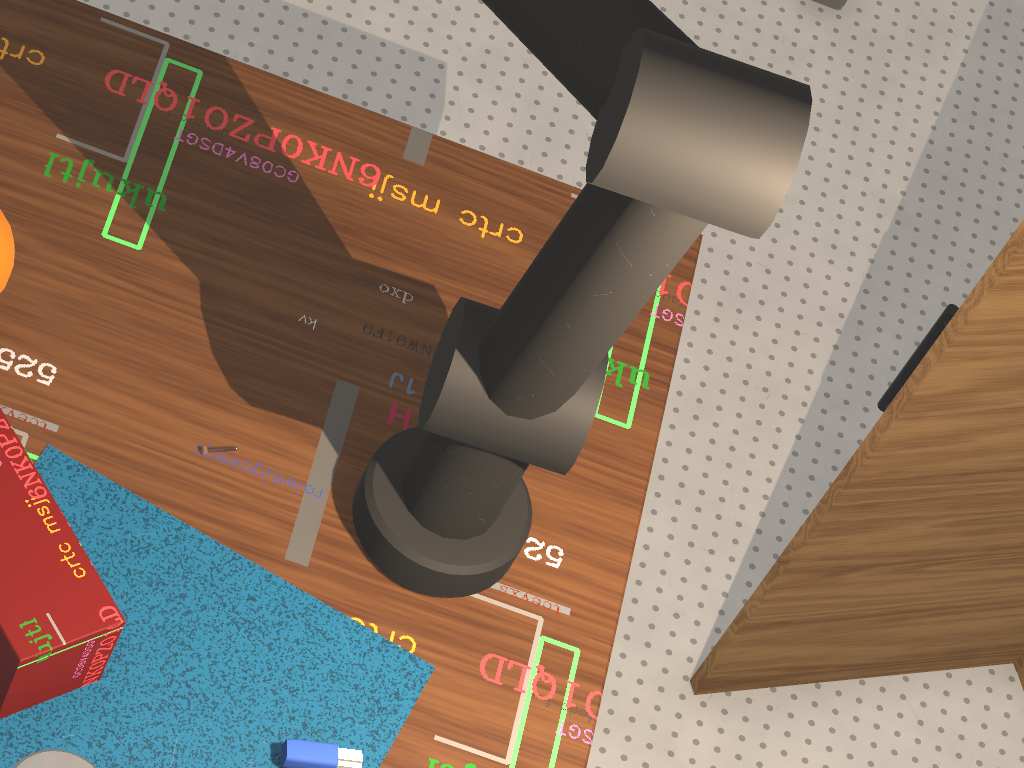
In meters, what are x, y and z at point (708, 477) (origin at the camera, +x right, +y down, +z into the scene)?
(0.175, 0.083, 3.115)

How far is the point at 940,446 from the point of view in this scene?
2.696m

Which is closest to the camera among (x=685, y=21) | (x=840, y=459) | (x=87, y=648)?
(x=87, y=648)

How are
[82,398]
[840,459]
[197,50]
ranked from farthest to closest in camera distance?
[840,459], [197,50], [82,398]

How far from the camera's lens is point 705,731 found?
9.721 ft

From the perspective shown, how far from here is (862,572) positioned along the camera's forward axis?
2.855 meters

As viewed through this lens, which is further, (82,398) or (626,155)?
(82,398)

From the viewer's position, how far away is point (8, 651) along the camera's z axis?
6.294ft

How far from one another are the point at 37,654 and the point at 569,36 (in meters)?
0.457

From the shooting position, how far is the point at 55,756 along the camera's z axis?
6.033 feet

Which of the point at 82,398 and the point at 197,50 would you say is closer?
the point at 82,398

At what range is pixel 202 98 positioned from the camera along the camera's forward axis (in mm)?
2261

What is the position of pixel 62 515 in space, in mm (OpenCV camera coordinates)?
(-252, 74, 1969)

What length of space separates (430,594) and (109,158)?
0.356 m

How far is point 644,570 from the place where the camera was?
303.6 cm

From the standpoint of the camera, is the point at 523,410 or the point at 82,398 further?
the point at 82,398

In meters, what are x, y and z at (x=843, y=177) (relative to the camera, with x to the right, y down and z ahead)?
(0.319, -0.198, 3.368)

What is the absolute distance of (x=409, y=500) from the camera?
2.085 m

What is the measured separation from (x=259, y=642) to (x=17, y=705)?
0.157 m

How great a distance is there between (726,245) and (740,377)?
14.9 centimetres

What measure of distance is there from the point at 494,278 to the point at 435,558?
24.9 centimetres

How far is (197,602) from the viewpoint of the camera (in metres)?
2.048

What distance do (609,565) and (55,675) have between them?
0.377 meters
